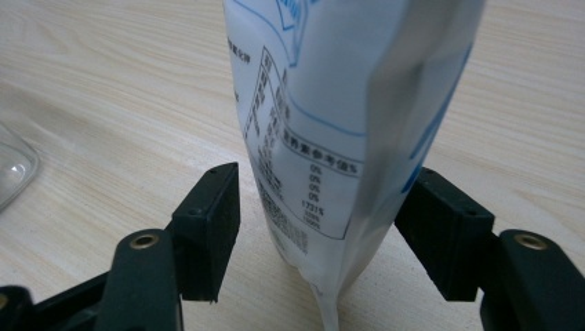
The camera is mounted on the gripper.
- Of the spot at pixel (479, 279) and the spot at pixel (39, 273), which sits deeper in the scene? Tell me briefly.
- Farther: the spot at pixel (39, 273)
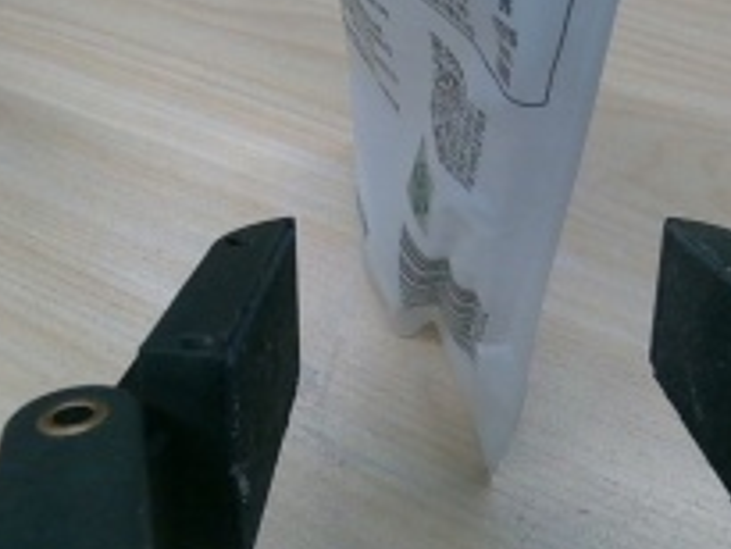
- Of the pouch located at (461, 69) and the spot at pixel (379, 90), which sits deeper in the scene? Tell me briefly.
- Farther: the spot at pixel (379, 90)
